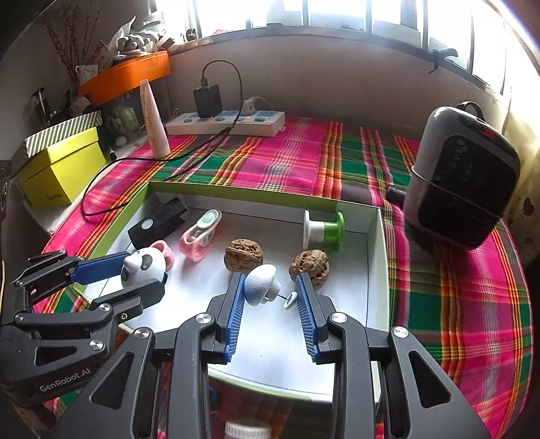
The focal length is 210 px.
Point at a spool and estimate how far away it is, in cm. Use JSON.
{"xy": [325, 232], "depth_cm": 15.7}
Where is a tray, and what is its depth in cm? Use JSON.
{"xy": [270, 360], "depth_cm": 11.8}
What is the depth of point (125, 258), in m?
0.125
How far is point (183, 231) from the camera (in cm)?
19.6
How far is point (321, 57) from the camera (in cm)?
32.9
